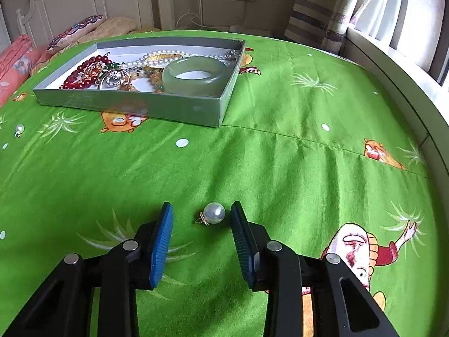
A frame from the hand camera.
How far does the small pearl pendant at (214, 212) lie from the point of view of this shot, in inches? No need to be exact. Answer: Somewhere near 5 in.
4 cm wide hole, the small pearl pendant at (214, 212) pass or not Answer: Yes
